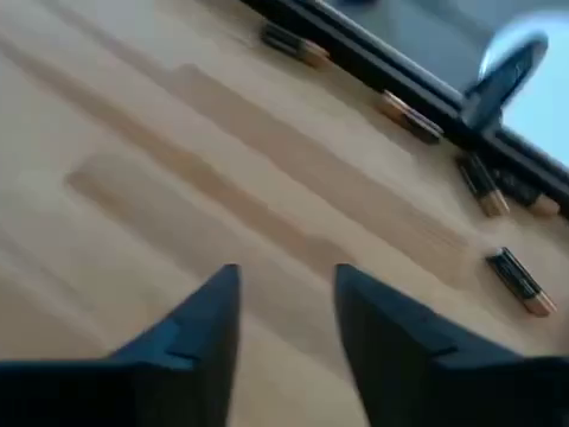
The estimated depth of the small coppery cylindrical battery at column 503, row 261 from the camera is 24.9 cm.
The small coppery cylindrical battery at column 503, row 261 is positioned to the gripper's right.
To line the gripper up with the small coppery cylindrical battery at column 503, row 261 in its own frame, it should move 15.0 cm right and 6.1 cm down.
